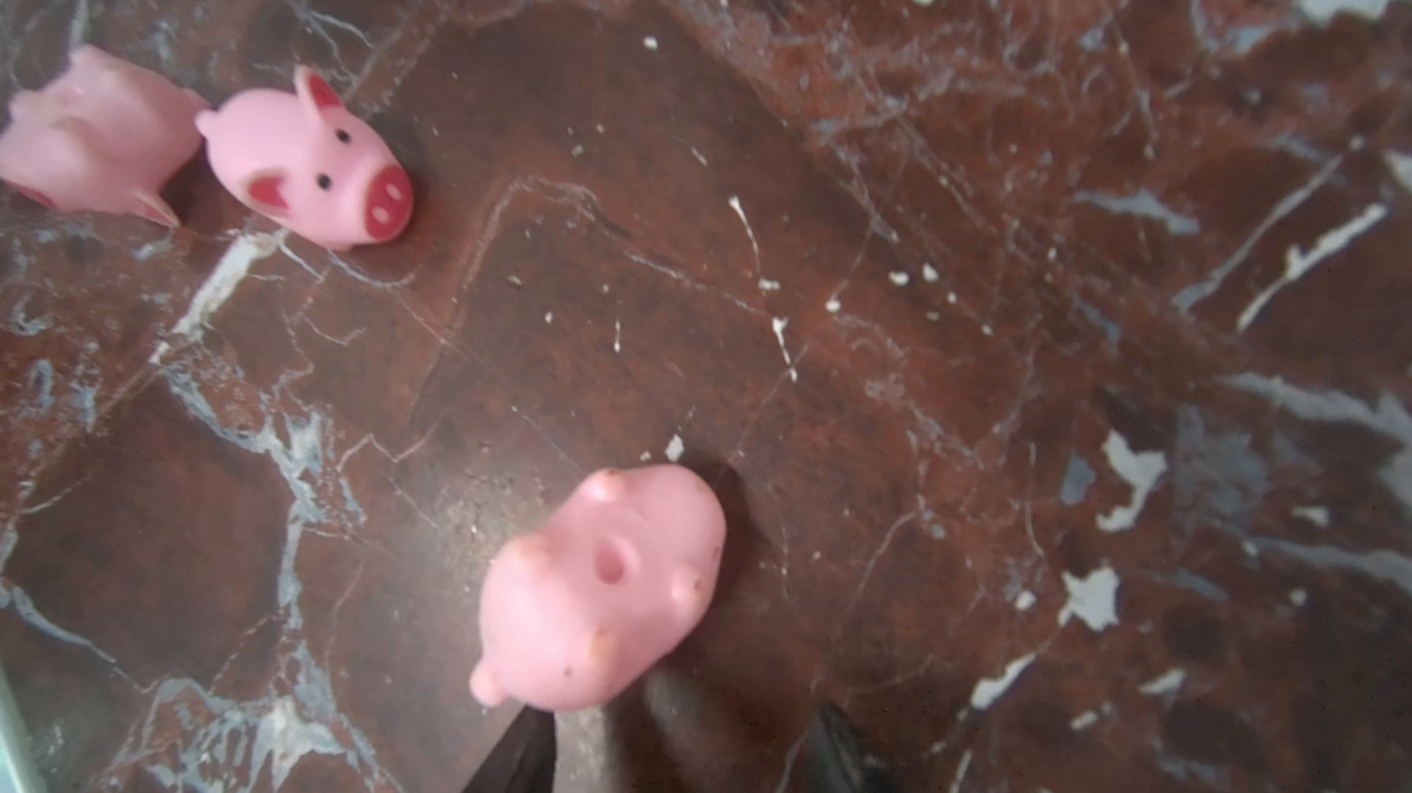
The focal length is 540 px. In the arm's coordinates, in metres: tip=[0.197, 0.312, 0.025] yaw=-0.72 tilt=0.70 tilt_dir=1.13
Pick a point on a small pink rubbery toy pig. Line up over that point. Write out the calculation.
Small pink rubbery toy pig: at (600, 587)
Where the gripper would land: (685, 700)
Offset right in the picture ≈ -0.008 m
Offset up in the picture ≈ 0.024 m
Picture right, in the arm's axes = (cos(yaw), sin(yaw)) = (cos(-0.72), sin(-0.72)) = (0.752, -0.659)
Picture up, in the arm's axes = (-sin(yaw), cos(yaw)) = (0.659, 0.752)
Move = offset right × picture right + offset up × picture up = -0.008 × (0.752, -0.659) + 0.024 × (0.659, 0.752) = (0.010, 0.023) m
Target = tip + move = (0.197, 0.312) + (0.010, 0.023) = (0.207, 0.335) m
Distance to move = √(0.010² + 0.023²) = 0.025 m
Already lined up (within 0.02 m)? 0.025 ≥ 0.02, so no
